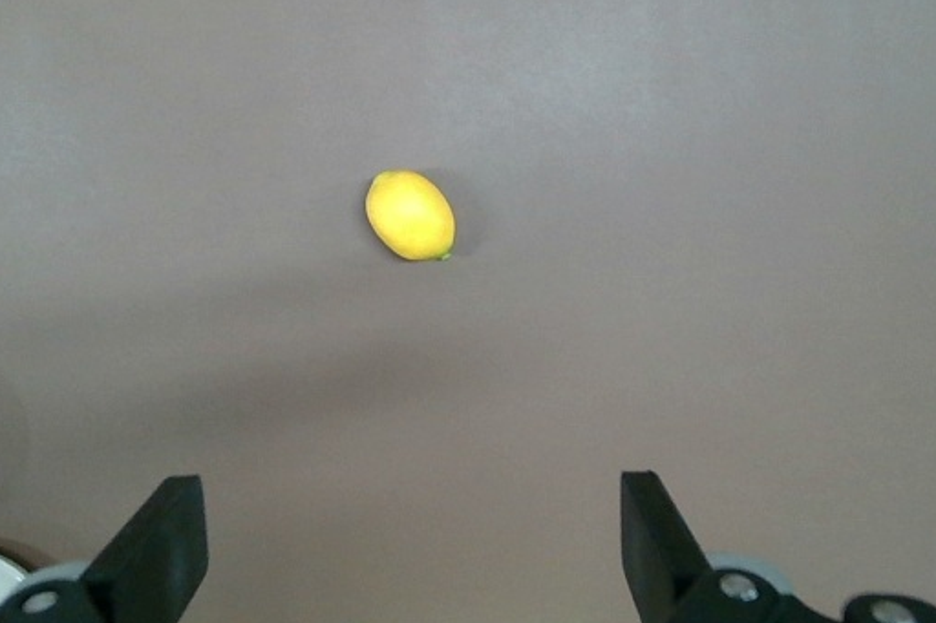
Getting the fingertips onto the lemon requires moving 1.0 inches left, 0.8 inches up and 16.2 inches forward.
